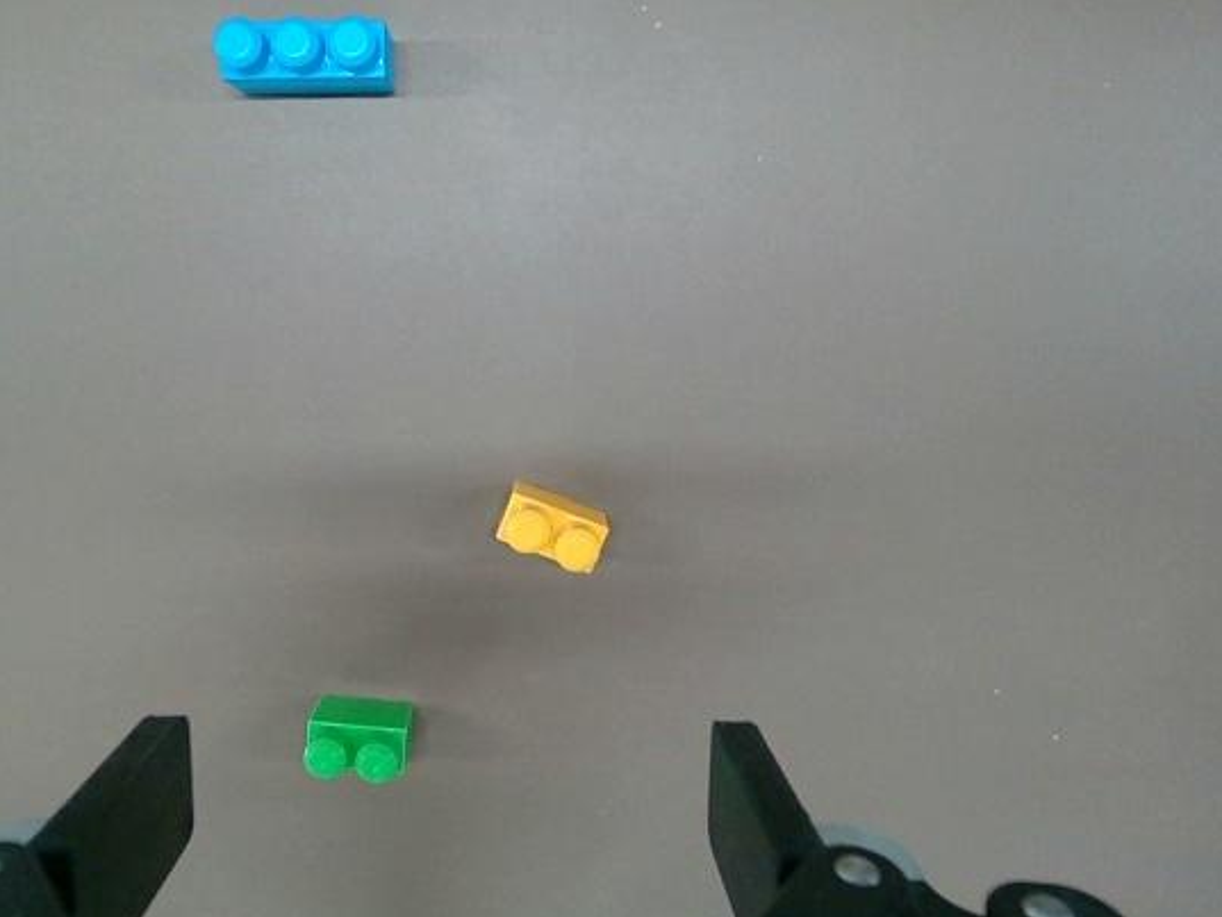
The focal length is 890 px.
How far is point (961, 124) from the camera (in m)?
0.53
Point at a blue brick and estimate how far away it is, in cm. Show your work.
Position in the image: (292, 55)
Edge pixels: (217, 55), (392, 55)
Apparent span = 392 - 217 = 175 px
Actual span ≈ 9.6 cm
Distance from the camera = focal length * actual span / apparent span = 890 * 9.6 / 175 = 48.8 cm
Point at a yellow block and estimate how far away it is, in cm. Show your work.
Position in the image: (545, 524)
Edge pixels: (506, 511), (602, 546)
Apparent span = sqrt((602 - 506)^2 + (546 - 511)^2) = 102 px
Actual span ≈ 6.0 cm
Distance from the camera = focal length * actual span / apparent span = 890 * 6.0 / 102 = 52.4 cm
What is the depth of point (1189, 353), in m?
0.55
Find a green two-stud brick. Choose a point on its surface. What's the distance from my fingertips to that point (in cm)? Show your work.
Where the fingertips would meet: at (454, 741), depth ≈ 16.4 cm
Green two-stud brick: at (353, 733), depth ≈ 54.7 cm
Ahead = object depth - fingertip depth = 54.7 - 16.4 = 38.3 cm
Right of the fingertips ≈ -8.7 cm
Down from the fingertips ≈ 14.0 cm
Distance = sqrt(ahead^2 + right^2 + down^2) = sqrt(38.3^2 + (-8.7)^2 + 14.0^2) = 41.7 cm
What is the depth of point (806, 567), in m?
0.57
